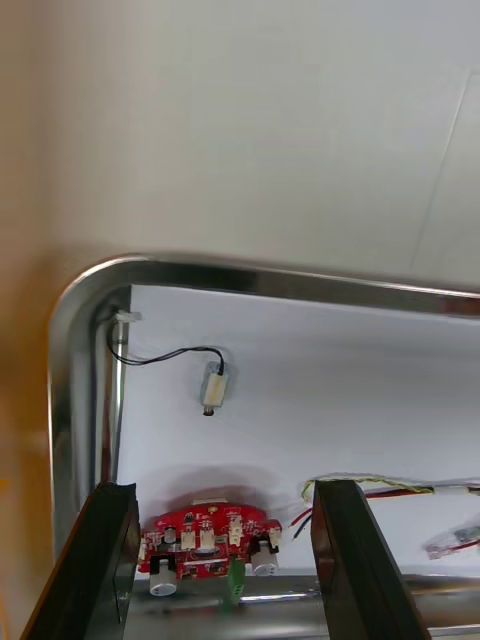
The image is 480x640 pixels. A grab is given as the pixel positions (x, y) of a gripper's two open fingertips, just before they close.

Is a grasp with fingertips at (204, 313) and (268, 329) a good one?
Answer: No

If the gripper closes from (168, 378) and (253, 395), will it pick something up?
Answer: Yes

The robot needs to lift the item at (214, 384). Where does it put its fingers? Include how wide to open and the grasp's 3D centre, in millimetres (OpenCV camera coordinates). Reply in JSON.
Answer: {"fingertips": [[181, 378], [241, 393]], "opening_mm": 34, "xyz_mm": [-10, 40, 206]}

